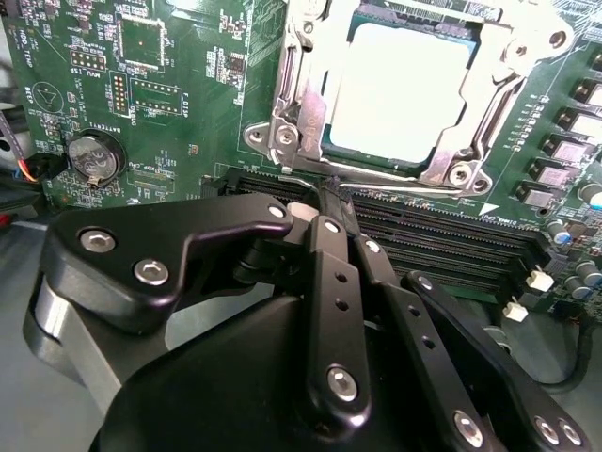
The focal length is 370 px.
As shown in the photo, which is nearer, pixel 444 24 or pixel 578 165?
pixel 444 24

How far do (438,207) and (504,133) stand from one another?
3.9 centimetres

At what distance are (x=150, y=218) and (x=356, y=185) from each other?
0.298ft

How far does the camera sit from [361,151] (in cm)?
14.2

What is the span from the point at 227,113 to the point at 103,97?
0.050 m

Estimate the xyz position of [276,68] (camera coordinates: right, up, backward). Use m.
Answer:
(-0.009, 0.056, -0.134)

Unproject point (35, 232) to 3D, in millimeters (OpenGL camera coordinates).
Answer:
(-126, -4, -176)

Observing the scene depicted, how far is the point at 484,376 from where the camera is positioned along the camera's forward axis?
9.0cm

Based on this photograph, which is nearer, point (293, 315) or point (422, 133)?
point (293, 315)

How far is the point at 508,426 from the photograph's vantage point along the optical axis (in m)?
0.079

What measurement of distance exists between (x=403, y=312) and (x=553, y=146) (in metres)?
0.097

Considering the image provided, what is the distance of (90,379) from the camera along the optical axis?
0.217ft

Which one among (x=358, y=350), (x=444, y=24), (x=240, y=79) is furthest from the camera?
(x=240, y=79)

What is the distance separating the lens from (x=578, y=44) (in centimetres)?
12.2

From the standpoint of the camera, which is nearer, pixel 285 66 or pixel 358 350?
pixel 358 350

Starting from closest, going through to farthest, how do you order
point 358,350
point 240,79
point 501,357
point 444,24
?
1. point 358,350
2. point 501,357
3. point 444,24
4. point 240,79

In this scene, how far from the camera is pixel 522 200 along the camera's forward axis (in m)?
0.151

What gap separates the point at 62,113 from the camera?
0.151 meters

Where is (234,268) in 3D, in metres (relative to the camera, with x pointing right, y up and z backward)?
(-0.019, -0.013, -0.110)

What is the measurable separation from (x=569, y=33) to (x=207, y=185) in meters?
0.136

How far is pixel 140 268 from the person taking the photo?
0.071m

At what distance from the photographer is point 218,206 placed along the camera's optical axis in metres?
0.101
